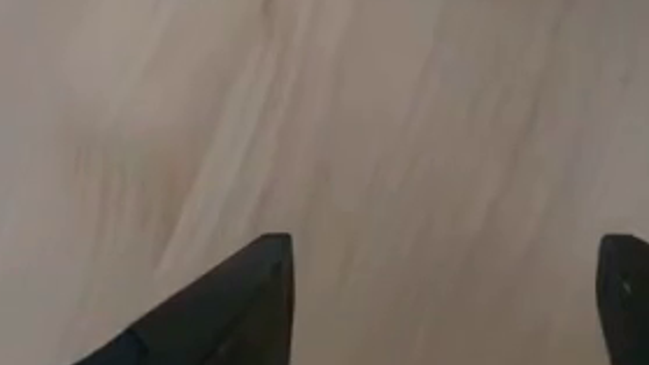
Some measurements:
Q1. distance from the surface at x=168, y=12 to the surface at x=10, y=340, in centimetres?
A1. Approximately 8.6 cm.

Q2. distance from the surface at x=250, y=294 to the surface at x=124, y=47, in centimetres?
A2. Approximately 11.9 cm.

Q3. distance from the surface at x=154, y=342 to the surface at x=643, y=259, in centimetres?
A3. Approximately 6.0 cm.

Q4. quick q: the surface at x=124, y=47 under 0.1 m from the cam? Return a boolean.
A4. False

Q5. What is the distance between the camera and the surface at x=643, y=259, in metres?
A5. Approximately 0.094 m.

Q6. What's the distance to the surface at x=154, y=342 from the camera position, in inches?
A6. Approximately 2.9 in.

